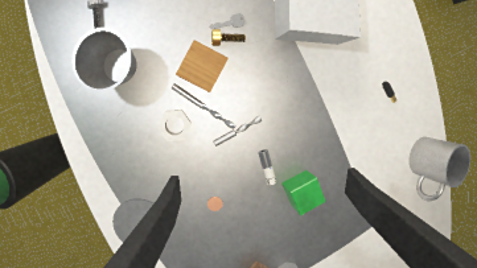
Is the block at (201, 66) right of the gripper or left of it? Answer in JSON.
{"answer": "left"}
In the tool frame, what is the left/right and up/down move toward the cup at (103, 60) in millimeters? Roughly is fine. Answer in JSON. Positive means right and up.
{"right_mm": -187, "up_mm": 53}
What's the distance to the nut at (169, 135) from the camera position in millimeters? Roughly is fine. Answer in JSON.
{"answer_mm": 352}
Relative to the gripper, how far over to the left or right is the coin at (214, 203) in millimeters? Roughly is fine. Answer in JSON. Count right as positive.
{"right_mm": -40}
In the robot's wrist image, does the tool tip move up or down to aim at the block at (201, 66)? Answer in JSON.
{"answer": "up"}
Can you confirm the jaws are lined up with the drill bit at (201, 104) to within 30 mm? Answer in JSON.
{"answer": false}
What forward advance puts the fingertips level with the drill bit at (201, 104) in millimeters? Roughly is fine. Answer in JSON.
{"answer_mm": 237}
If the end effector travels 400 mm straight along where it's pointed, does it stop short of the bolt at (225, 37)? Answer in JSON.
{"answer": false}
